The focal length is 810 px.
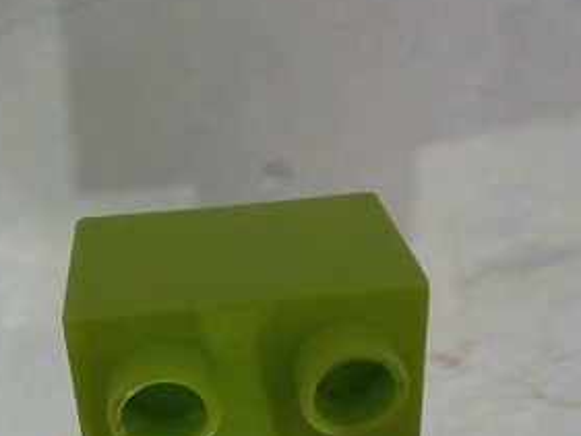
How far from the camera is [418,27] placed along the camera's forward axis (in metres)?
0.131

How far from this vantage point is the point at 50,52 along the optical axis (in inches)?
4.69

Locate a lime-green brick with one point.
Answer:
[249, 410]

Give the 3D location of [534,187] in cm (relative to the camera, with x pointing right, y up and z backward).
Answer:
(4.4, 0.6, -14.8)

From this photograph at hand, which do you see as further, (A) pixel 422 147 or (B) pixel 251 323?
(A) pixel 422 147

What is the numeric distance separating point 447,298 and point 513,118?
0.035 m

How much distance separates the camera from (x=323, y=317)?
7.4 centimetres

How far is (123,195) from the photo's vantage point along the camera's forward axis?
131mm

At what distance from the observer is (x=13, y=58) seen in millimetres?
118

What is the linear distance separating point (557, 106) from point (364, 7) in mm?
40

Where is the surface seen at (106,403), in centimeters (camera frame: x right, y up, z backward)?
(-1.7, -1.7, -7.4)

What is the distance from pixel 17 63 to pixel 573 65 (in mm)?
91

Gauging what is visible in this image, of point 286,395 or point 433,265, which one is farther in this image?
point 433,265

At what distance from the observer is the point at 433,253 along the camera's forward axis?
149 millimetres

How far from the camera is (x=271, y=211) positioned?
8.8cm

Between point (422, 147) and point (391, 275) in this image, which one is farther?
point (422, 147)

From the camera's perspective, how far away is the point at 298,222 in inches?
3.39

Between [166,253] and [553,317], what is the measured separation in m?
0.104
